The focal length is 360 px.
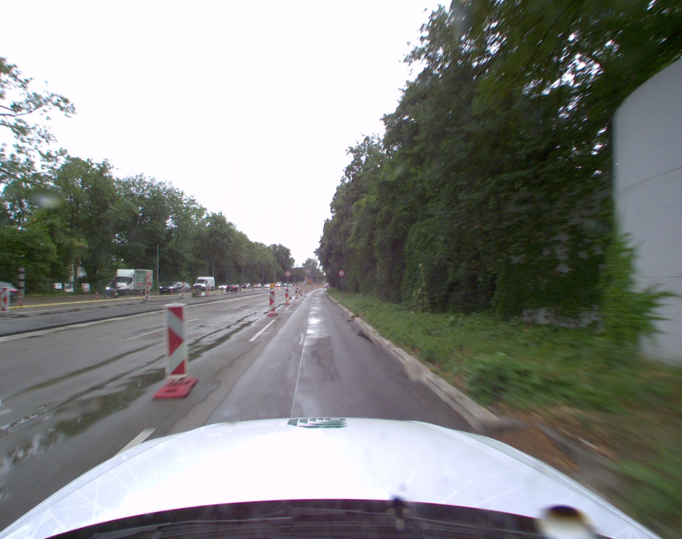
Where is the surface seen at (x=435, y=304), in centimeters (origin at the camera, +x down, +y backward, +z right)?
(150, -1564, 398)

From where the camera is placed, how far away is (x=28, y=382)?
16.7 feet

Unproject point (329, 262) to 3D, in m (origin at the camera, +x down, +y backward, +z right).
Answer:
(-1.13, -60.69, -2.29)

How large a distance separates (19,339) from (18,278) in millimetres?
23942

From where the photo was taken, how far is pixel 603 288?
7.28 meters

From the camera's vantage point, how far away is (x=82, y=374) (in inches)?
222

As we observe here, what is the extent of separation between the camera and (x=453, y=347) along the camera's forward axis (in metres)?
7.52

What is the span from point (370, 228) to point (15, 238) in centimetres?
2834

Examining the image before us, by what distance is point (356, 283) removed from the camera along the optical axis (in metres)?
41.2

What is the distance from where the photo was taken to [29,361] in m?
6.49

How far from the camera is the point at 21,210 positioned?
54295mm

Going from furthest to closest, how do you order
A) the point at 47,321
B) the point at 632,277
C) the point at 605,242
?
the point at 47,321 → the point at 605,242 → the point at 632,277

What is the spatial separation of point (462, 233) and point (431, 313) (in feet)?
9.97

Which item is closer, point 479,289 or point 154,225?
point 479,289

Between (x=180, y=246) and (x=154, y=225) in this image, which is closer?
(x=154, y=225)

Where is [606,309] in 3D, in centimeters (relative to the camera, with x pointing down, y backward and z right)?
(73, -700, 486)

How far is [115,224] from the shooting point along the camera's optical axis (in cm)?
4349

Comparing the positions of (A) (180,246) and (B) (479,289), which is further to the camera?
(A) (180,246)

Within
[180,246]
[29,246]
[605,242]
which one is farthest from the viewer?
[180,246]

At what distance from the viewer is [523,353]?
20.1ft

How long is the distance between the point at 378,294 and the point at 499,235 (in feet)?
56.4

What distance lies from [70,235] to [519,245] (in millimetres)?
41618

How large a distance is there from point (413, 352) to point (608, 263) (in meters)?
3.92
